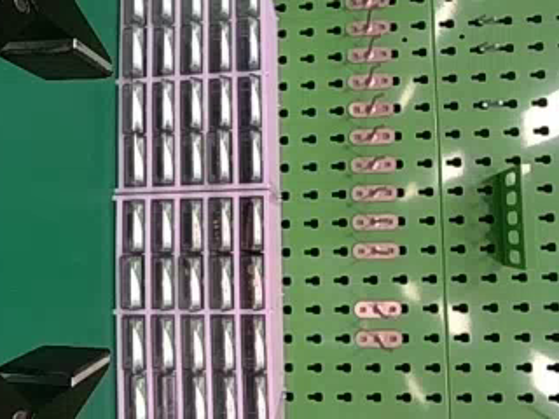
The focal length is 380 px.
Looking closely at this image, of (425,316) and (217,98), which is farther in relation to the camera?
(425,316)

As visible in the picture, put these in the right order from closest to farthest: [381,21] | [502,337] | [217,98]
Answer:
1. [217,98]
2. [502,337]
3. [381,21]

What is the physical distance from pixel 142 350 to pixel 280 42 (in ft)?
1.841

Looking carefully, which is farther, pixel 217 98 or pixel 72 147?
pixel 217 98

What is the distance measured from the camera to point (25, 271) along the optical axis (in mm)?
377

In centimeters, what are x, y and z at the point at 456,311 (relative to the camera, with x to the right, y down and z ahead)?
(29.8, 17.2, 62.1)

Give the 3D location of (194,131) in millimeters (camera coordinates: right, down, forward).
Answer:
(-119, -110, 537)

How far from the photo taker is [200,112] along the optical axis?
538 millimetres

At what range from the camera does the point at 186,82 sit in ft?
1.794

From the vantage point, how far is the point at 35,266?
39.1 cm

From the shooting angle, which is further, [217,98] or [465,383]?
[465,383]

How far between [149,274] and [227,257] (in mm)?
112

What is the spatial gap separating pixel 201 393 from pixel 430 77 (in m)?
0.626

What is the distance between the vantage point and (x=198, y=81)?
544 millimetres

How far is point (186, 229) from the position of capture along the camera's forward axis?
526 millimetres

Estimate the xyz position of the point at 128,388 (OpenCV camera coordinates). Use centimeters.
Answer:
(-21.0, 24.9, 52.5)

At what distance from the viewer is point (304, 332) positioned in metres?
0.649

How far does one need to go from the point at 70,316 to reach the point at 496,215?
64.4 cm

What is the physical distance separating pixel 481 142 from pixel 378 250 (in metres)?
0.258

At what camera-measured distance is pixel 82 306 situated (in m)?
0.466

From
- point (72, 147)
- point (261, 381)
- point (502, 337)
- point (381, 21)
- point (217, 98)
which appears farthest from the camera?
point (381, 21)

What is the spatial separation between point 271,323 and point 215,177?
0.716 ft

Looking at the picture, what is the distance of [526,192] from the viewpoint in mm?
558
